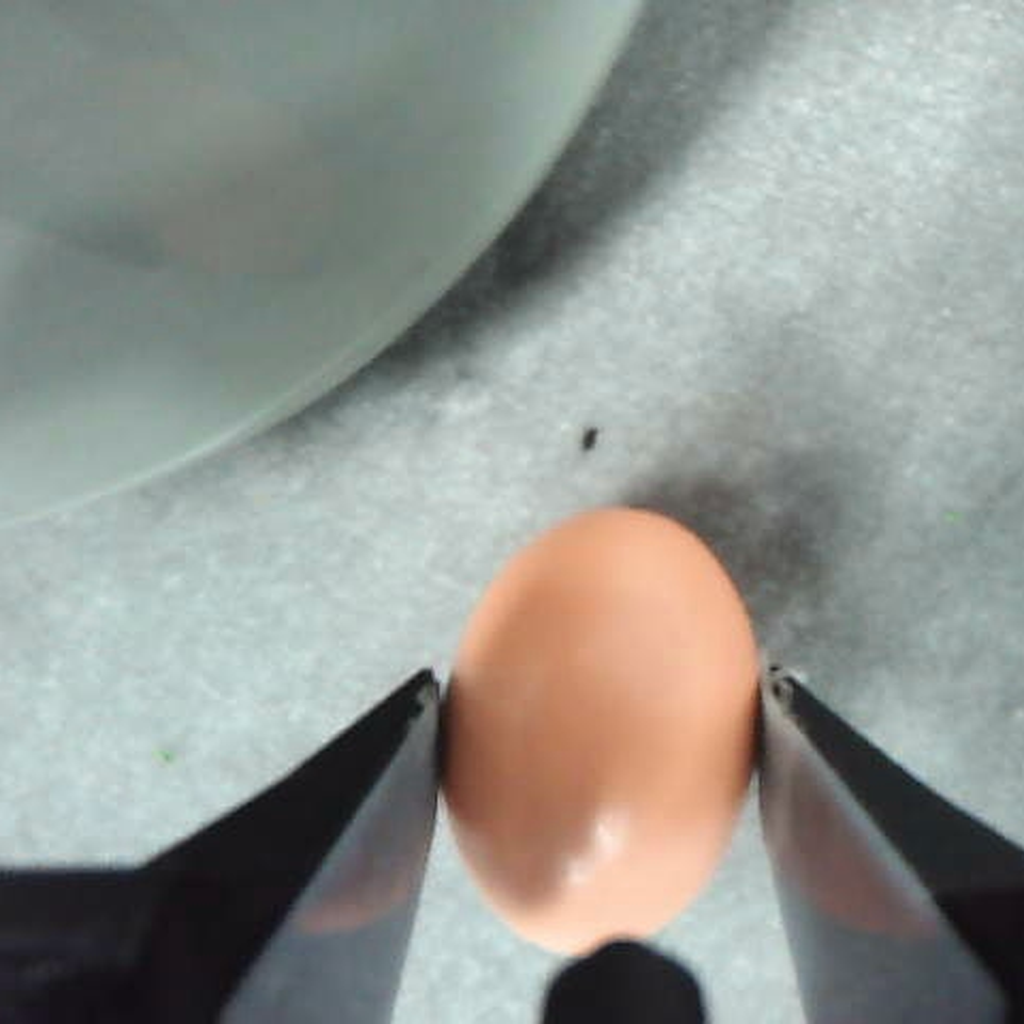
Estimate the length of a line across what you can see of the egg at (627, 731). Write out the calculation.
Actual span ≈ 3.9 cm
Edge pixels: (444, 725), (753, 736)
Apparent span = √((753 − 444)² + (736 − 725)²) = 309 px
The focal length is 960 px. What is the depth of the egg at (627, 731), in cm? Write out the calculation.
Distance = focal length × actual span ÷ apparent span = 960 × 3.9 ÷ 309 = 12.1 cm
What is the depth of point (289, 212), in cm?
12.9
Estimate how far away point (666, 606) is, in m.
0.118
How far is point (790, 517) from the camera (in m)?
0.148
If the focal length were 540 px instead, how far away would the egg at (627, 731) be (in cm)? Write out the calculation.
Distance = focal length × actual span ÷ apparent span = 540 × 3.9 ÷ 309 = 6.8 cm
